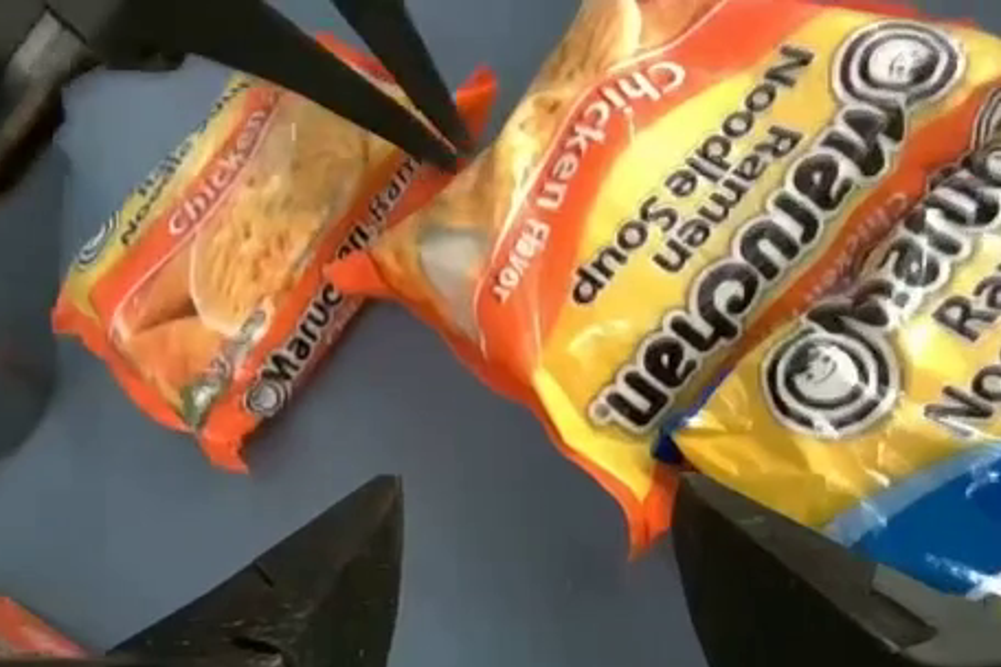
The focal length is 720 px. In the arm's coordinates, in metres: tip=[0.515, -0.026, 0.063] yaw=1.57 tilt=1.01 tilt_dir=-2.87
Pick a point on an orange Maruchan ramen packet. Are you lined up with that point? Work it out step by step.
Orange Maruchan ramen packet: pixel (734, 130)
Where the gripper would land if it went straight down: (638, 614)
Offset right in the image ≈ 0.040 m
Offset up in the image ≈ 0.081 m
Image right, in the arm's axes = (cos(yaw), sin(yaw)) = (cos(1.57), sin(1.57)) = (0.001, 1.000)
Image up, in the arm's axes = (-sin(yaw), cos(yaw)) = (-1.000, 0.001)
Move = offset right × image right + offset up × image up = 0.040 × (0.001, 1.000) + 0.081 × (-1.000, 0.001) = (-0.081, 0.040) m
New position = tip + move = (0.515, -0.026) + (-0.081, 0.040) = (0.434, 0.014) m
Length of the move = √((-0.081)² + 0.040²) = 0.090 m
Lined up (within 0.02 m)? 0.090 ≥ 0.02, so no
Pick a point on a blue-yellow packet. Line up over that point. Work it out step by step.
Blue-yellow packet: pixel (953, 420)
Where the gripper would land if it went straight down: (638, 614)
Offset right in the image ≈ 0.060 m
Offset up in the image ≈ 0.015 m
Image right, in the arm's axes = (cos(yaw), sin(yaw)) = (cos(1.57), sin(1.57)) = (0.001, 1.000)
Image up, in the arm's axes = (-sin(yaw), cos(yaw)) = (-1.000, 0.001)
Move = offset right × image right + offset up × image up = 0.060 × (0.001, 1.000) + 0.015 × (-1.000, 0.001) = (-0.015, 0.060) m
New position = tip + move = (0.515, -0.026) + (-0.015, 0.060) = (0.500, 0.034) m
Length of the move = √((-0.015)² + 0.060²) = 0.062 m
Lined up already (within 0.02 m)? 0.062 ≥ 0.02, so no
